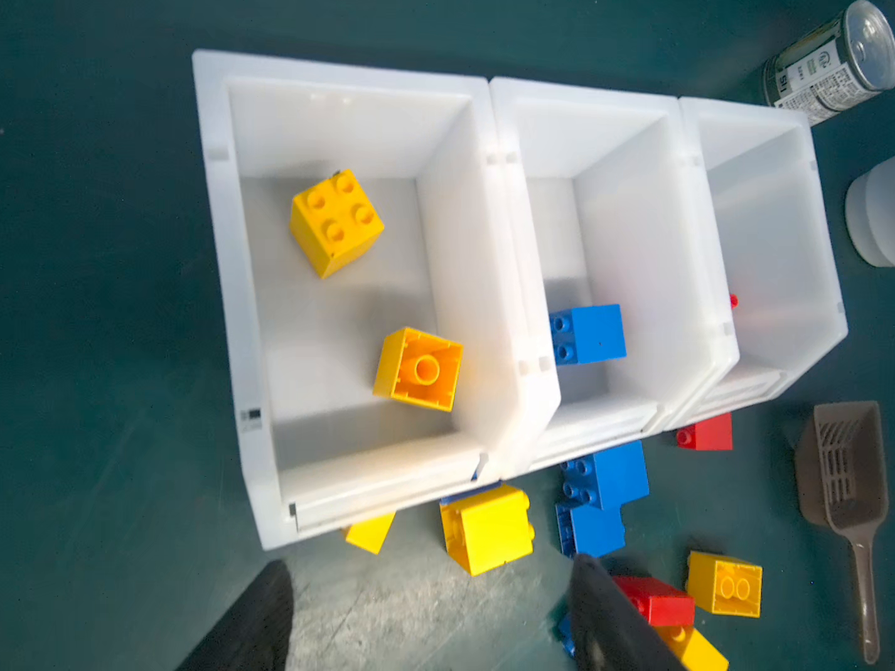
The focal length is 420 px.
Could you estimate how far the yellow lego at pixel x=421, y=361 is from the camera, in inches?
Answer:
8.3 in
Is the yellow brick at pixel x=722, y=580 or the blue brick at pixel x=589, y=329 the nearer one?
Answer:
The blue brick
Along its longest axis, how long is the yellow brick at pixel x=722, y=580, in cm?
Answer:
5.5 cm
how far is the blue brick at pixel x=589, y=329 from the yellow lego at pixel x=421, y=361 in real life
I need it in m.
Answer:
0.110 m
